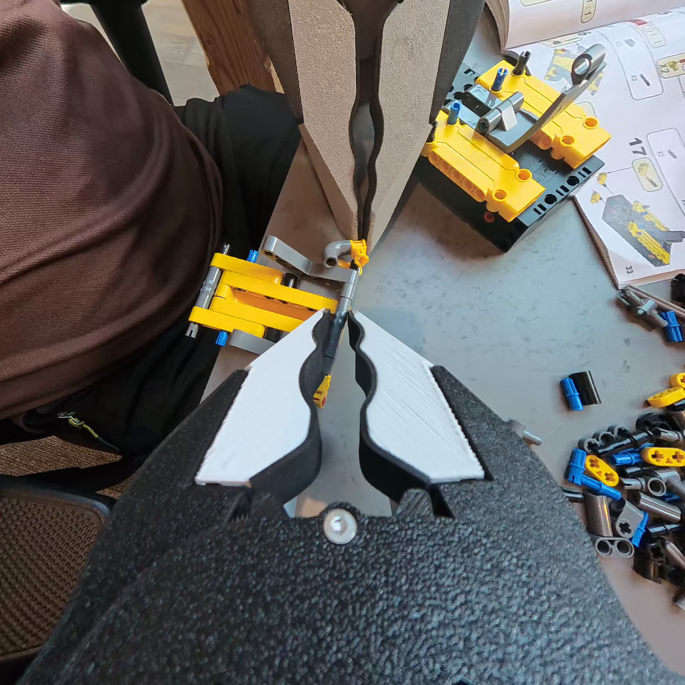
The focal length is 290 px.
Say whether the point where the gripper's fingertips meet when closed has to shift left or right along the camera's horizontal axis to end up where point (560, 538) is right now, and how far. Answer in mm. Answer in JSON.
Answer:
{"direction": "right", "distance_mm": 41}

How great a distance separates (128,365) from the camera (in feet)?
0.826

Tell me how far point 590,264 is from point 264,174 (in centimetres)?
31.2

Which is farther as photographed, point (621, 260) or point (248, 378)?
point (621, 260)

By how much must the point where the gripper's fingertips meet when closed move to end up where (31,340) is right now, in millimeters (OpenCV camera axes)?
(-203, 13, 35)

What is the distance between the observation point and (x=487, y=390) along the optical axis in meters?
0.150

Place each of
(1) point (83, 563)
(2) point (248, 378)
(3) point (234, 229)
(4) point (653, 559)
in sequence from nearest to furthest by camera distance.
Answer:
(2) point (248, 378)
(4) point (653, 559)
(1) point (83, 563)
(3) point (234, 229)

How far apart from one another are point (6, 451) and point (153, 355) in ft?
3.159

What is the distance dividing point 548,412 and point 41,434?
1.471 feet

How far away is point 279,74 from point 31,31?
0.175 m

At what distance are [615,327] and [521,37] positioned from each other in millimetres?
206

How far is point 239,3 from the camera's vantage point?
0.608 meters

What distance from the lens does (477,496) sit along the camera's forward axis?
0.198ft

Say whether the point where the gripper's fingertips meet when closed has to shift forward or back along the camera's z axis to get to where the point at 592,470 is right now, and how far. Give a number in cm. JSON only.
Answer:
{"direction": "back", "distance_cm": 1.9}

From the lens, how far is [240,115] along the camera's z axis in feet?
1.061

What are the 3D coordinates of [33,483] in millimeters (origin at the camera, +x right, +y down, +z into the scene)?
(-171, 78, 159)

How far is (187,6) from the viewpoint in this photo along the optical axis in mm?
635

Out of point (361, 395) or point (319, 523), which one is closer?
point (319, 523)

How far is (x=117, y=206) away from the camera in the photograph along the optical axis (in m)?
0.199

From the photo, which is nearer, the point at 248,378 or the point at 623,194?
the point at 248,378

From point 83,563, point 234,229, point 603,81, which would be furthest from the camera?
point 234,229

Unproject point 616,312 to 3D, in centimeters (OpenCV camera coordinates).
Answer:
(14.7, -1.6, 15.5)

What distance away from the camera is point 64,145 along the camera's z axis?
174 mm

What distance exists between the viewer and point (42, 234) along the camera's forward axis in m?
0.169

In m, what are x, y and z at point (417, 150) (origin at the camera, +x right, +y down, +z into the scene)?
(0.035, -0.089, 0.134)

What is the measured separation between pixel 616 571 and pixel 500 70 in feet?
0.819

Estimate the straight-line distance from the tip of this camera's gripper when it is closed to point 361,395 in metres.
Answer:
0.044
